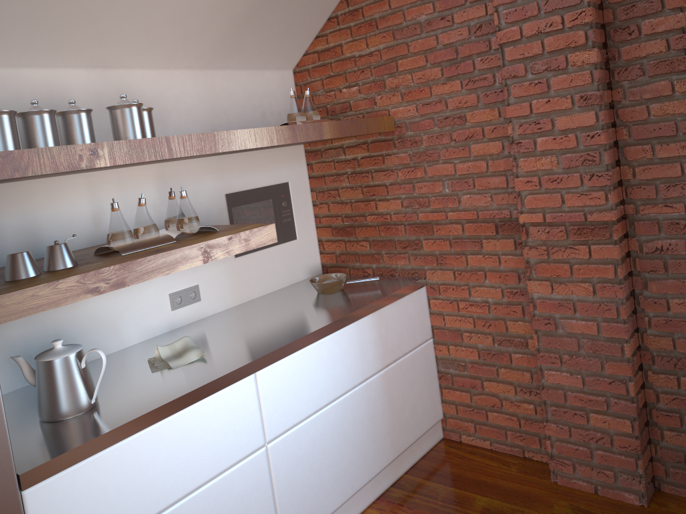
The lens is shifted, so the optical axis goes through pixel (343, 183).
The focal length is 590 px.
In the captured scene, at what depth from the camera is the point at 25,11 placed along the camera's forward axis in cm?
210

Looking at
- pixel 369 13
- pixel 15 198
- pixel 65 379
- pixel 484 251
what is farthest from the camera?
pixel 369 13

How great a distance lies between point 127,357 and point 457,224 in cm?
160

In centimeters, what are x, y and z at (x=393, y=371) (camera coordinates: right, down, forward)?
(24, 89, 278)

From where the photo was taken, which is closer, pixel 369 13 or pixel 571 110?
pixel 571 110

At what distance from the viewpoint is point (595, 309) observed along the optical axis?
93.1 inches

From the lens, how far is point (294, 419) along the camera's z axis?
2280mm

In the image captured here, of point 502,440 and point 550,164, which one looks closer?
point 550,164

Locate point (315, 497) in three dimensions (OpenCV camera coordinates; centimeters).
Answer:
(-11, 125, 234)

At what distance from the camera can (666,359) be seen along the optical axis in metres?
2.35

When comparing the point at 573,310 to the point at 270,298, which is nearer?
the point at 573,310

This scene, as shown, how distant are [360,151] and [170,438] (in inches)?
69.6

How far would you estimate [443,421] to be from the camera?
3.09 metres

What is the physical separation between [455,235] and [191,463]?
5.17 ft

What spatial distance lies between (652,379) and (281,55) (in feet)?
7.68

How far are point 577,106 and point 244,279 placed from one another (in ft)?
5.89

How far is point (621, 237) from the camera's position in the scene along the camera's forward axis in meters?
2.36

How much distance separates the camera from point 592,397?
2.42 m

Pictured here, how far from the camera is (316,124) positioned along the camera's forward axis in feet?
8.43

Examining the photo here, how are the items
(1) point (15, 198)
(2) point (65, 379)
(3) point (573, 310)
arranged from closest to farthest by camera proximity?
1. (2) point (65, 379)
2. (1) point (15, 198)
3. (3) point (573, 310)

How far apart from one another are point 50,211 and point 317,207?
1.51 meters

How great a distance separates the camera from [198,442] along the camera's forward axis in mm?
1949

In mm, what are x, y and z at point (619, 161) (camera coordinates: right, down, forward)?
(1215, -94, 2593)
